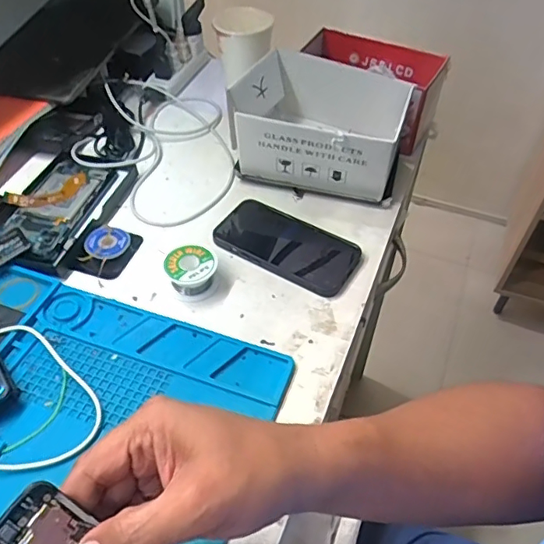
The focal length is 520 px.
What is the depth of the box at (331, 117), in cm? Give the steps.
Endpoints: (227, 103), (399, 147)
Actual size: about 20.9 cm
Size in the image = sqrt((399 - 227)^2 + (147 - 103)^2) = 178 px
Depth = focal length * actual size / size in the image = 520 * 20.9 / 178 = 61.1 cm
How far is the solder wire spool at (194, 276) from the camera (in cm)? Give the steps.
Endpoints: (190, 244), (190, 302)
Actual size: about 5.7 cm
Size in the image = 302 - 244 = 58 px
Depth = focal length * actual size / size in the image = 520 * 5.7 / 58 = 51.1 cm
